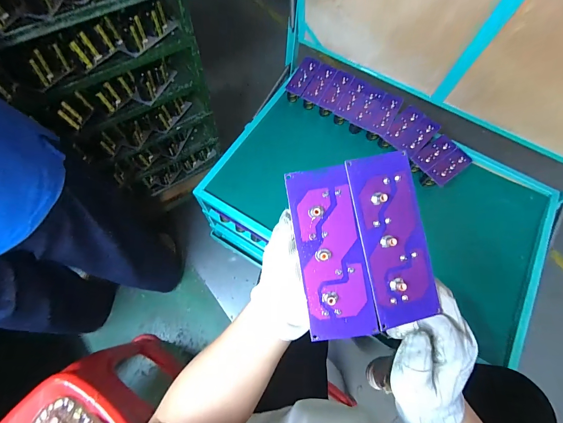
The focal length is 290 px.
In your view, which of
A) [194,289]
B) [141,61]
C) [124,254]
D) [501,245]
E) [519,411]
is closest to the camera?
[519,411]

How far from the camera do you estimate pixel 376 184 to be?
9.08 inches

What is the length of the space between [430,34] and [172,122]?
2.319ft

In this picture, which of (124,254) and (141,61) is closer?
(141,61)

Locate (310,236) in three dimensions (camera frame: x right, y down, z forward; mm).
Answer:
(24, 21, 234)

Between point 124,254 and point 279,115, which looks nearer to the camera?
point 279,115

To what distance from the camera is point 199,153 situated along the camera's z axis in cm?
106.4

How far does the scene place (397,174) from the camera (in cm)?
23.3

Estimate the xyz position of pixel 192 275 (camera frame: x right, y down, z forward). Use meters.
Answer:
(-0.351, 0.250, 1.122)

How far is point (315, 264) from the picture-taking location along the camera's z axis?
0.233 meters

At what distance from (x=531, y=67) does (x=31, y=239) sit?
974 mm

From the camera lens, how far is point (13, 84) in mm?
568

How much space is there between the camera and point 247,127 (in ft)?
2.844

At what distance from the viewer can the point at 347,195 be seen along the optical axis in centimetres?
23.0

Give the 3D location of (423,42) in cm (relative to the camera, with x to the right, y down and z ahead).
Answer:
(32.3, -38.4, 64.9)

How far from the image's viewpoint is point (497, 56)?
60.7 centimetres

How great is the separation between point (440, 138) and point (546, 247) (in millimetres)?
383

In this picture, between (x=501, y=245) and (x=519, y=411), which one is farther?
(x=501, y=245)

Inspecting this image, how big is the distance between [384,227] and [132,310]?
1121 millimetres

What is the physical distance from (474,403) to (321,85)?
0.872 m

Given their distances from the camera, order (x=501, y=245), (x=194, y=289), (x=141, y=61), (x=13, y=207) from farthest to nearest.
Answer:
(x=194, y=289) > (x=501, y=245) > (x=141, y=61) > (x=13, y=207)

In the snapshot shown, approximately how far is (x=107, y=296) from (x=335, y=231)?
43.29 inches

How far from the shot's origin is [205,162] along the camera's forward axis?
1.070 metres
